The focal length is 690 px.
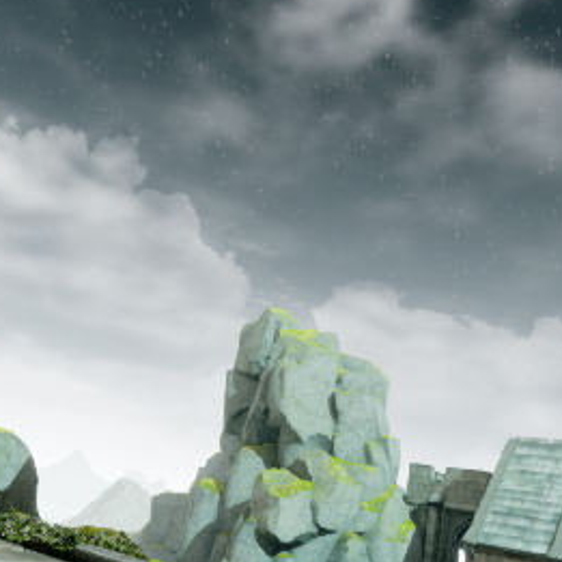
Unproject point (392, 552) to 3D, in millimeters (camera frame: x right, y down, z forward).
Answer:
(5898, 14987, 37182)

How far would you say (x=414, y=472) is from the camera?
137ft

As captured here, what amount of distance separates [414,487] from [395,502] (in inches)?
75.2

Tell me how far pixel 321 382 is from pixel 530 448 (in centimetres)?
1236

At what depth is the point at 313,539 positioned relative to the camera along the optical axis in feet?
123

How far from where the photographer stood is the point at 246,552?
35977 millimetres

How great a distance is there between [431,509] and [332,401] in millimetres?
8420

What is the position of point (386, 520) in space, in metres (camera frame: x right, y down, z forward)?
(5.73, 13.71, 38.66)

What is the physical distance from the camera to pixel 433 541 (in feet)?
129

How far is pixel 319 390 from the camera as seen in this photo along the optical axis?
43494 millimetres

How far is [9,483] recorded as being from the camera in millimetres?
12359

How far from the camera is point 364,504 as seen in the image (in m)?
39.0

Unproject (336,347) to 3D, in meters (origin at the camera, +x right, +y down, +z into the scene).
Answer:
(3.37, 4.77, 46.17)

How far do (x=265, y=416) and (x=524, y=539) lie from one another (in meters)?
17.3

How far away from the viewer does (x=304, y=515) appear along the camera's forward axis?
36719 millimetres

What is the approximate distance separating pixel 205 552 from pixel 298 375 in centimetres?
1259

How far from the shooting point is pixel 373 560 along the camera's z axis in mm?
36928
